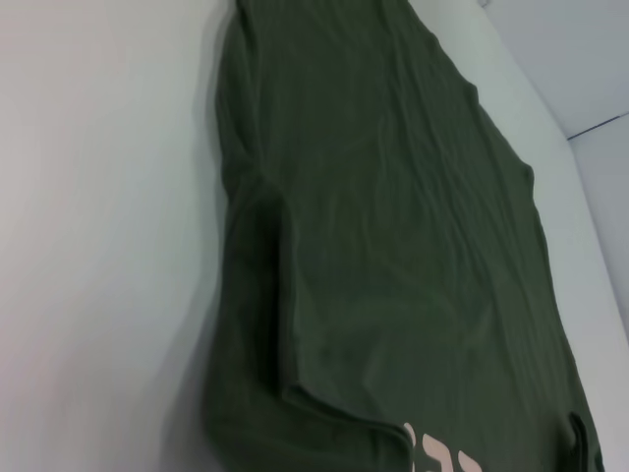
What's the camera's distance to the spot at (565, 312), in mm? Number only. 707
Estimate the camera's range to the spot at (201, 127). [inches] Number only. 11.1
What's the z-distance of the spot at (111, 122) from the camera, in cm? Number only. 23.6
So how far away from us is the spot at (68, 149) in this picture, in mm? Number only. 215
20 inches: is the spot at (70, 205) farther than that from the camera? no
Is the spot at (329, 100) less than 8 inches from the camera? no
